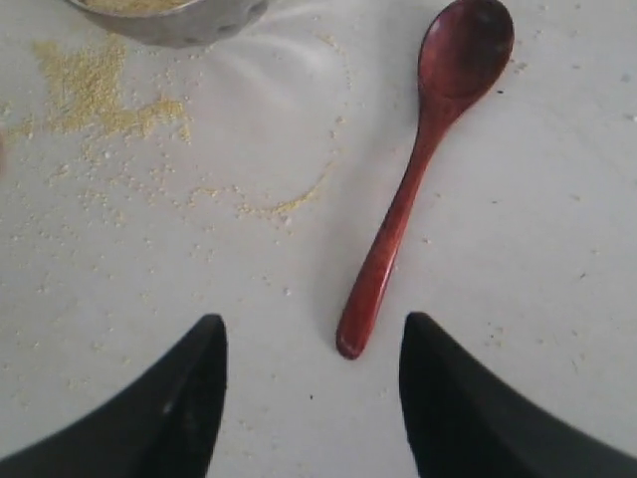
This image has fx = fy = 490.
Query: Is the gripper positioned right of where the spoon near (408, 190) is?
Result: Nope.
Query: In the camera's frame, what displacement brings the bowl near (170, 24) to where the spoon near (408, 190) is? Give left/right, up/down and forward/back.
Result: Right 108 mm, then down 72 mm, then forward 19 mm.
